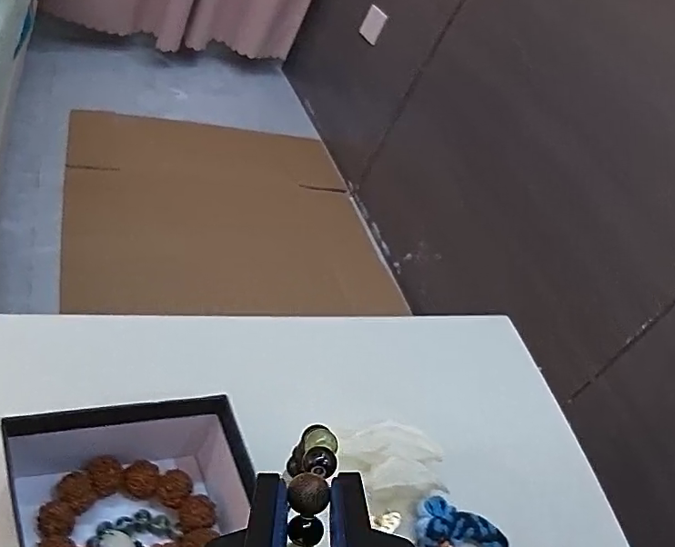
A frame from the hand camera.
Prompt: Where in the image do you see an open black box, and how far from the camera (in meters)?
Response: (119,418), 0.22 meters

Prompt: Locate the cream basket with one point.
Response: I can't find the cream basket in this picture.

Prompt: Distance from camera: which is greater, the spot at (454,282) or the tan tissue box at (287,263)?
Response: I can't tell, because I don't see any tan tissue box.

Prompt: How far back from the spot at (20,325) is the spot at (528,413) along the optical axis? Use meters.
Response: 0.12 meters.

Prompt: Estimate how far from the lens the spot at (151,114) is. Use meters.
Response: 1.31 meters.

